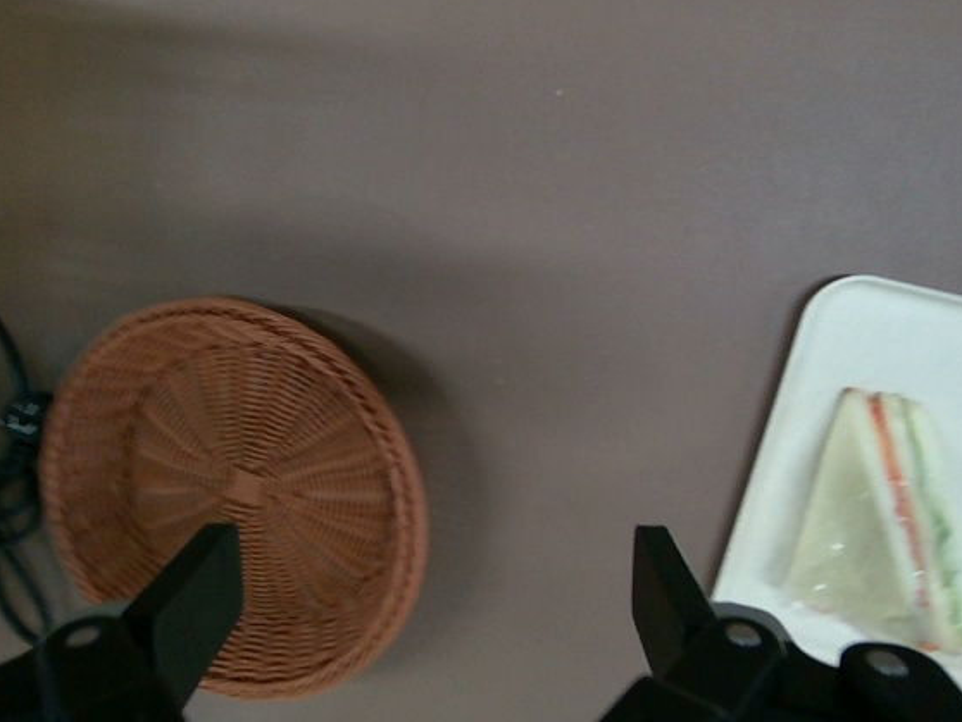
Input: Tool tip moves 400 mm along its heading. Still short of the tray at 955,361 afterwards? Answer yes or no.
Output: No
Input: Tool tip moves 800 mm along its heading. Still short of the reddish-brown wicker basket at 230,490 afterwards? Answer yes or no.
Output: No
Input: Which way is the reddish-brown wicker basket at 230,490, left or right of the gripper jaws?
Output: Left
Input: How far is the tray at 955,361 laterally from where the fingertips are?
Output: Right by 300 mm
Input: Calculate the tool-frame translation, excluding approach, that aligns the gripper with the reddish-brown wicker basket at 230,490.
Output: Left by 185 mm and down by 134 mm
